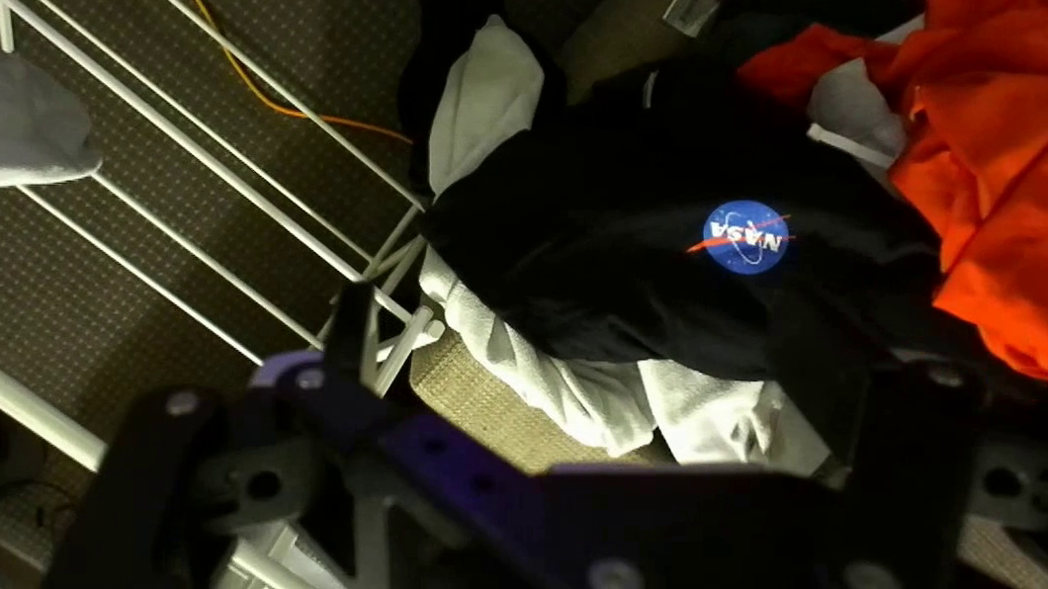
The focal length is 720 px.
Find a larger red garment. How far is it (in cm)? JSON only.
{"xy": [972, 78], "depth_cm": 50.0}
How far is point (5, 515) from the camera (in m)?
1.58
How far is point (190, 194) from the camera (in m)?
1.35
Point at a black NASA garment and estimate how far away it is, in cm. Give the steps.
Pixel: (629, 229)
Edge pixels: (596, 360), (796, 119)
Span in pixels = sqrt((796 - 596)**2 + (360 - 119)**2) = 313 px
Real span ~ 25.3 cm
Distance = focal length * real span / span in pixels = 720 * 25.3 / 313 = 58.2 cm
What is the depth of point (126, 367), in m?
1.47
